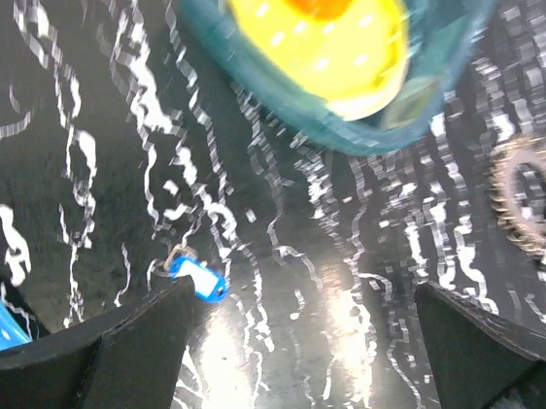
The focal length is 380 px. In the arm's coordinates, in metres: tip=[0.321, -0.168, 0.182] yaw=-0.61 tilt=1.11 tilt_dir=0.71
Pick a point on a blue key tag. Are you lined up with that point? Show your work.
Blue key tag: at (210, 286)
Where the gripper would land if lowered vertically: (210, 295)
Offset right in the picture ≈ -0.002 m
Offset up in the picture ≈ 0.007 m
Picture right, in the arm's axes = (cos(yaw), sin(yaw)) = (cos(-0.61), sin(-0.61)) = (0.820, -0.573)
Picture up, in the arm's axes = (-sin(yaw), cos(yaw)) = (0.573, 0.820)
Move = offset right × picture right + offset up × picture up = -0.002 × (0.820, -0.573) + 0.007 × (0.573, 0.820) = (0.002, 0.007) m
Goal = tip + move = (0.321, -0.168) + (0.002, 0.007) = (0.323, -0.161) m
Length of the move = √(0.002² + 0.007²) = 0.007 m
Lined up (within 0.02 m)? 0.007 < 0.02, so yes
